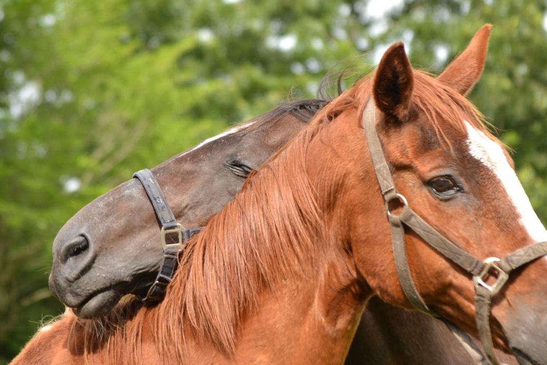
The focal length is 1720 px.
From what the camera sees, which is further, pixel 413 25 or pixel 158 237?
pixel 413 25

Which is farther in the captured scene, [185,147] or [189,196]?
[185,147]

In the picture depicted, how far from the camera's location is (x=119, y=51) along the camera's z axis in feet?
115

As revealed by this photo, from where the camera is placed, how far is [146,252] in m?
6.23

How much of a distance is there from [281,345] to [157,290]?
0.68 metres

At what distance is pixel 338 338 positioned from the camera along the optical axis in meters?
5.74

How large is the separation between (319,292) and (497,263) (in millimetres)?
806

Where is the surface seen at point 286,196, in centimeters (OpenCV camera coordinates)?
(5, 5, 594)

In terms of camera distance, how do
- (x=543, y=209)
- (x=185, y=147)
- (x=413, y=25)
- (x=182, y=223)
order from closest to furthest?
(x=182, y=223) → (x=543, y=209) → (x=185, y=147) → (x=413, y=25)

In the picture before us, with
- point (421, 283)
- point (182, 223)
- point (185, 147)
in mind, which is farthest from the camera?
point (185, 147)

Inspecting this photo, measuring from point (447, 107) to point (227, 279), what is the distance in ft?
3.16

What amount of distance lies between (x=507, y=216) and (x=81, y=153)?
28.0m

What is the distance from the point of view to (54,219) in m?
29.6

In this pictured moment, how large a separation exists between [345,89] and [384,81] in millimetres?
1959

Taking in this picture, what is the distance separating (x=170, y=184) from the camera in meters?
6.65

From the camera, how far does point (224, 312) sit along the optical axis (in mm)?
5830

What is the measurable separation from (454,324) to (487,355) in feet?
1.05

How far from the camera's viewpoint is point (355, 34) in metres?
46.0

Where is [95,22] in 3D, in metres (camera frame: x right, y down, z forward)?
(-3.69, -3.32, 35.74)

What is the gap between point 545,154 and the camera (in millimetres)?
29509

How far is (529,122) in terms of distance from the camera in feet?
102

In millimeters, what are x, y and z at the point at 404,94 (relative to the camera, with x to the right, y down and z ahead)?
(427, -287, 5600)

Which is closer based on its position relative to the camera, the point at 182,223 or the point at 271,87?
the point at 182,223
